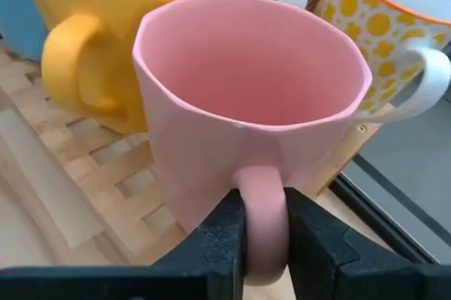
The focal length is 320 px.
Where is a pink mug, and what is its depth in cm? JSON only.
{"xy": [254, 90], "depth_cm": 16.7}
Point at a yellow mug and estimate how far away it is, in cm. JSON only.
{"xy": [95, 3], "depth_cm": 13.0}
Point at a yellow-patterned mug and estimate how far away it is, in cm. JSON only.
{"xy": [397, 9], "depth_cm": 16.2}
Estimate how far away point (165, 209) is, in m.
0.180
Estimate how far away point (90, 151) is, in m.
0.192
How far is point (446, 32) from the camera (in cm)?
17.0
